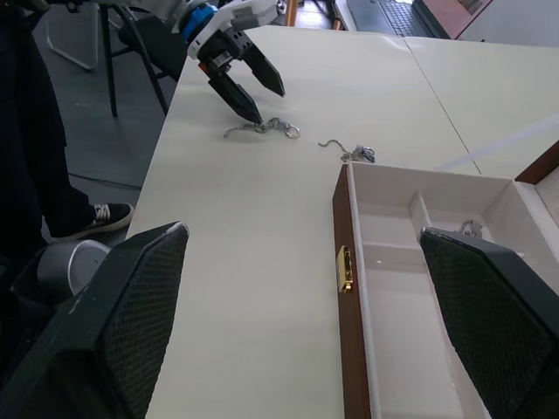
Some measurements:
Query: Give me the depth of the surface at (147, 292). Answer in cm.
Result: 7.2
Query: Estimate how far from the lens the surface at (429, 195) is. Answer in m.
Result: 0.346
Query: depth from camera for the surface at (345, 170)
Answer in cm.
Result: 32.6
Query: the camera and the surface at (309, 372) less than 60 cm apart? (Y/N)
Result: Y
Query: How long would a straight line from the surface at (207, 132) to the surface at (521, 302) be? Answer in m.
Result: 0.397
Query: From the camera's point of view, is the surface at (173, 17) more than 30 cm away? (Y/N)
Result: Y
